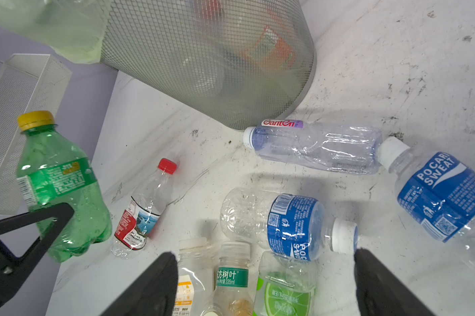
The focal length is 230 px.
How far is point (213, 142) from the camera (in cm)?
42.5
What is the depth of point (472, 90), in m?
0.25
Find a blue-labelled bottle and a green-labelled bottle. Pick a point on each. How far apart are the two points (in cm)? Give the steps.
Blue-labelled bottle: at (282, 222), depth: about 24.2 cm
Green-labelled bottle: at (55, 175), depth: about 24.3 cm
Offset across the image: about 25.0 cm
Depth offset = 24.3 - 24.2 = 0.1 cm
Distance = sqrt(offset across the image^2 + depth offset^2) = sqrt(25.0^2 + 0.1^2) = 25.0 cm
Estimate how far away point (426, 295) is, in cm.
21.5
